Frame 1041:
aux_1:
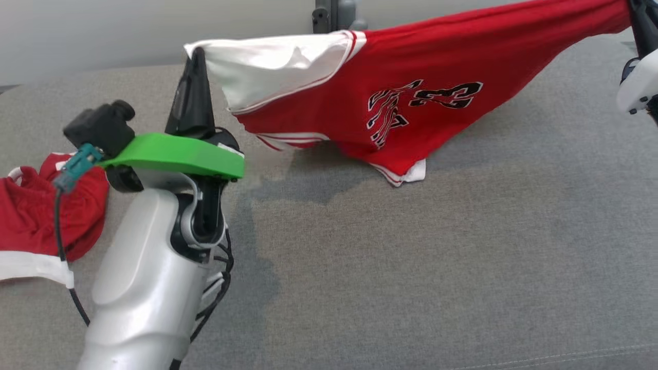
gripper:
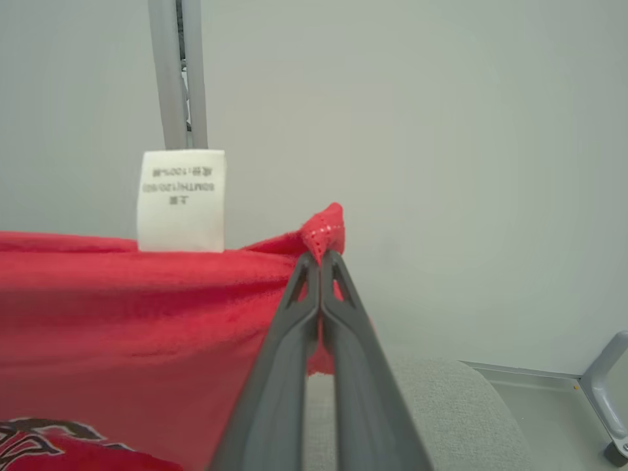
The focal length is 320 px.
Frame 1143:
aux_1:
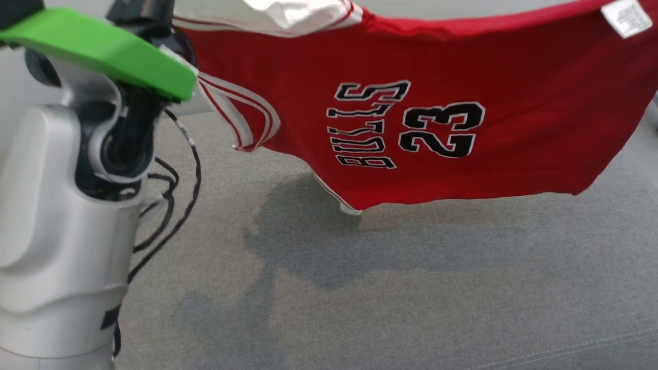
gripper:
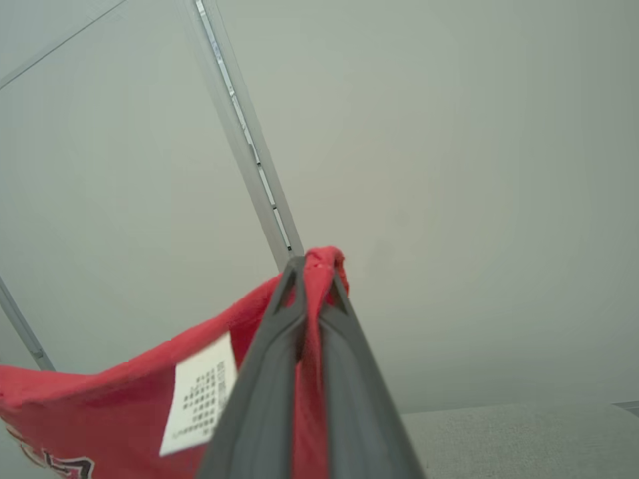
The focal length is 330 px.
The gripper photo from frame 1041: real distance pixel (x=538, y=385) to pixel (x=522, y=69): 32.3 in
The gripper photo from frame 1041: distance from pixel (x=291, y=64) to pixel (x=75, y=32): 13.9 in
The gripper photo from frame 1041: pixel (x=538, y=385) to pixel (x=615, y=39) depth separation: 15.1 in
